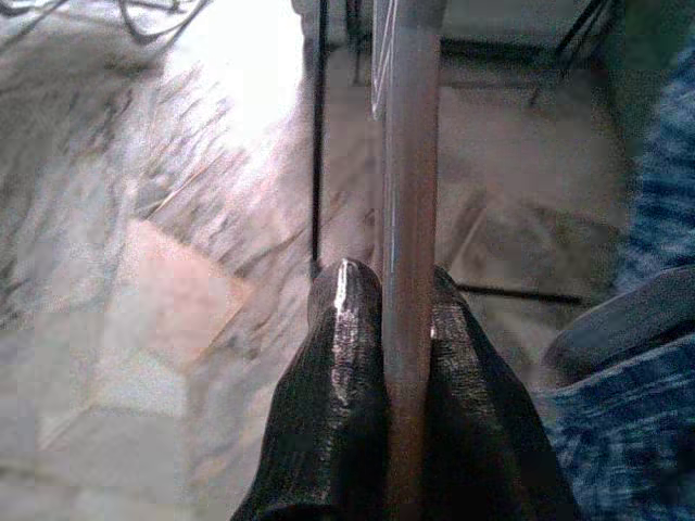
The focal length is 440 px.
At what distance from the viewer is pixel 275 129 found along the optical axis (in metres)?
1.033

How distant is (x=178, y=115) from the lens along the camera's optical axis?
1.048 metres

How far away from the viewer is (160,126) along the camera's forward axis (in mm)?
1026

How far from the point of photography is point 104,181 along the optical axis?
93.4 cm

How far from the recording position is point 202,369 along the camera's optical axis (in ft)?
2.399

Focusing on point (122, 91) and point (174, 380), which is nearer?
point (174, 380)

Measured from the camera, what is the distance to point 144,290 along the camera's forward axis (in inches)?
31.76

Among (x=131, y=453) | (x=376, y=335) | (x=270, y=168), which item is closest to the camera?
(x=376, y=335)

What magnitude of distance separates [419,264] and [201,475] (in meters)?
0.706

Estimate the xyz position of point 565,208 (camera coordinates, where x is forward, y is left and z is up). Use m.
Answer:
(0.931, -0.459, 0.103)

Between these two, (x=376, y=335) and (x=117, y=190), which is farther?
(x=117, y=190)

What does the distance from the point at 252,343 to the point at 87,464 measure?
0.957 ft

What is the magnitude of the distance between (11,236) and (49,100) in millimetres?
397

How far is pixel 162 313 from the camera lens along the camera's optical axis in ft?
2.573

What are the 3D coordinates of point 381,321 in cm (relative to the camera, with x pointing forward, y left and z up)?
(6.9, -0.5, -1.0)

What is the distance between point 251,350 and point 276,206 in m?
0.309

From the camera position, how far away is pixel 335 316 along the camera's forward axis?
0.068 metres

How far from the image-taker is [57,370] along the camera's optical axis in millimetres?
726

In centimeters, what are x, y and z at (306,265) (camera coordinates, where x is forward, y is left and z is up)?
(84.1, 7.9, -1.5)

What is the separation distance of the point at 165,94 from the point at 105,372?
69.7cm

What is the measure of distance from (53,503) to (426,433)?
0.775 m

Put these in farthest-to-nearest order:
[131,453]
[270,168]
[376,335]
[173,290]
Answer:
1. [270,168]
2. [173,290]
3. [131,453]
4. [376,335]

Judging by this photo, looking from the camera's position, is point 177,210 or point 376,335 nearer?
point 376,335
